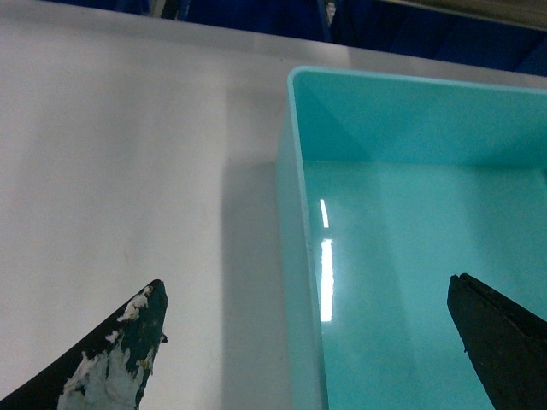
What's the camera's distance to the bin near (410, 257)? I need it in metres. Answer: I'd estimate 0.281 m.
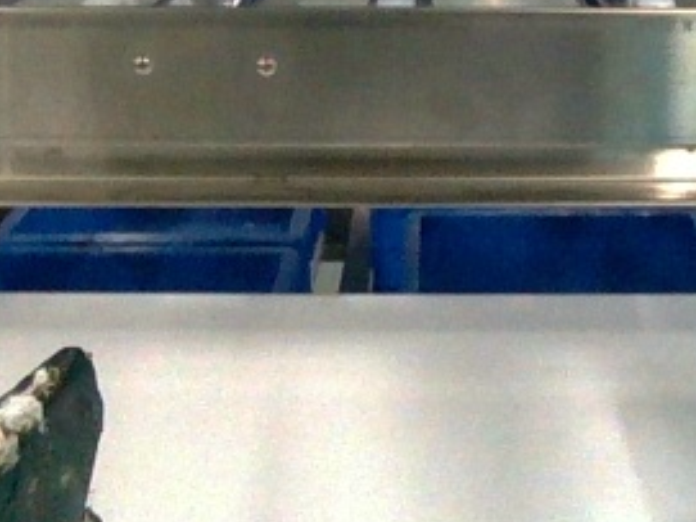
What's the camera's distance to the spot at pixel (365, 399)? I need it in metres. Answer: I'd estimate 0.509 m.
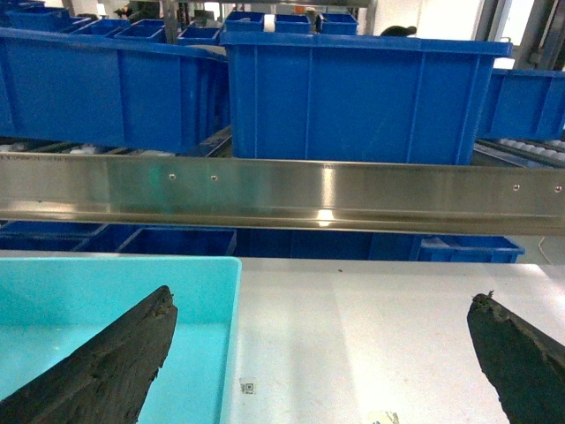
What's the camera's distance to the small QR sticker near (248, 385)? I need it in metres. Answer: I'd estimate 0.375 m.
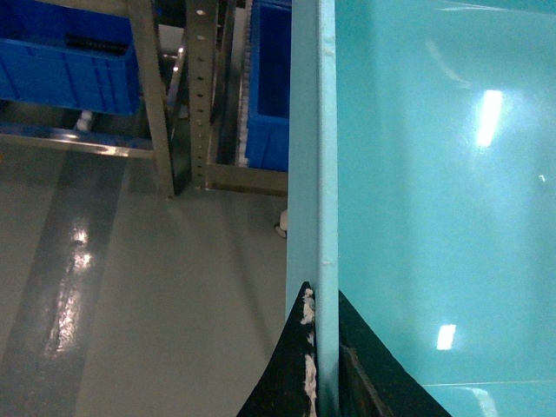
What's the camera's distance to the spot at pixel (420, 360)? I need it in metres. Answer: I'd estimate 0.174 m.
